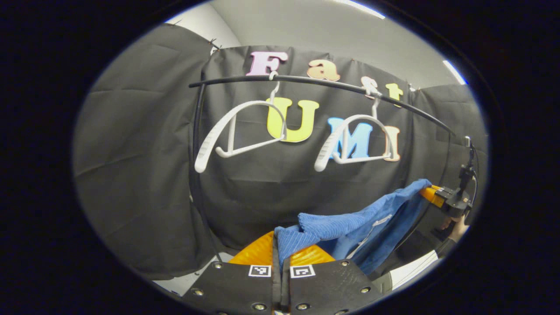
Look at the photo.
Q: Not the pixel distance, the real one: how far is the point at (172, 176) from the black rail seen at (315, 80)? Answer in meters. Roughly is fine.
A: Approximately 0.95 meters.
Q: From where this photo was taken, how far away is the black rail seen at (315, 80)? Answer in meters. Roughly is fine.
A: Approximately 0.28 meters.
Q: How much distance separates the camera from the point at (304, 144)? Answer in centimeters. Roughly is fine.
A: Approximately 92 centimeters.
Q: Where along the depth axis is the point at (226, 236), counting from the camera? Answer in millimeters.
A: Approximately 990 millimeters.
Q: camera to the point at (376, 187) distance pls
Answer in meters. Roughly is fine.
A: Approximately 0.88 meters.
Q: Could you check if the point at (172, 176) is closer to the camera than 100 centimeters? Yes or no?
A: Yes.
